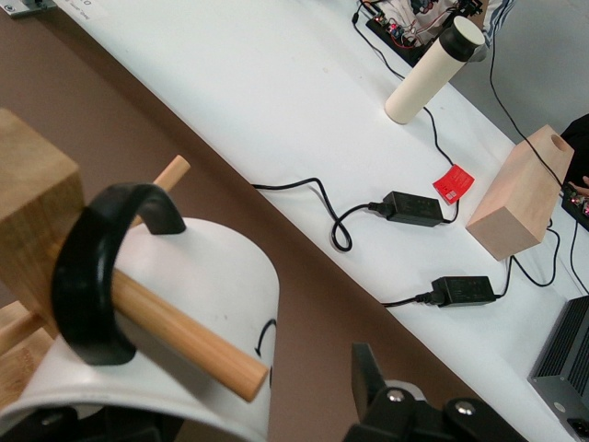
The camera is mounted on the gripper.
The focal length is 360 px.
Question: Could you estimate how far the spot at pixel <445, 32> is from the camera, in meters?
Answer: about 0.661 m

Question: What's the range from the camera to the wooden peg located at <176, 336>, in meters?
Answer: about 0.093 m

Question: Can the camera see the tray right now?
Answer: no

